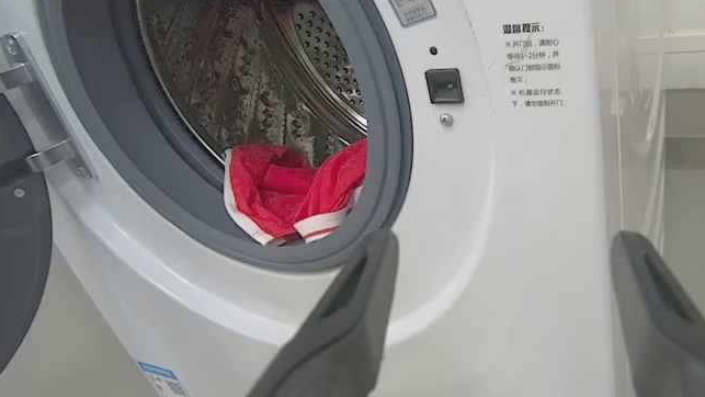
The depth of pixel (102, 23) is 19.7 in.
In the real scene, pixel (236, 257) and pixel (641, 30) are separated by 15.7 in, point to point.
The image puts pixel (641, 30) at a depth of 13.8 in.
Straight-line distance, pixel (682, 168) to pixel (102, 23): 36.8 in.
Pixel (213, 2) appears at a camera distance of 27.3 in.
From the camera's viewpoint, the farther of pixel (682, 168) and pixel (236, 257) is pixel (682, 168).
